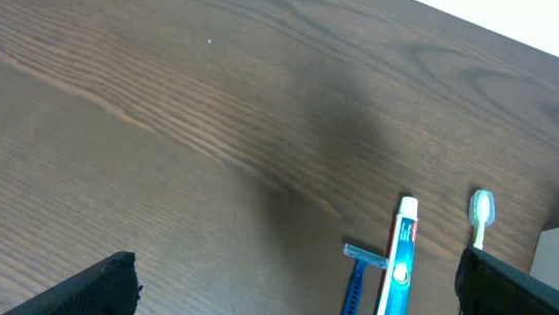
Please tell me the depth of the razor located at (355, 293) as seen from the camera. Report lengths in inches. Maybe 12.3 in.
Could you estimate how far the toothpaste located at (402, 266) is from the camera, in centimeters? Maybe 31.4 cm.
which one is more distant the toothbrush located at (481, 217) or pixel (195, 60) Pixel (195, 60), by depth.
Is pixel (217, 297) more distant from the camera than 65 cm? No
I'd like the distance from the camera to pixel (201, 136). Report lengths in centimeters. Roughly 37.0 cm from the viewpoint.
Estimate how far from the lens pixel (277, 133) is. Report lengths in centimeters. About 37.8 cm from the camera.
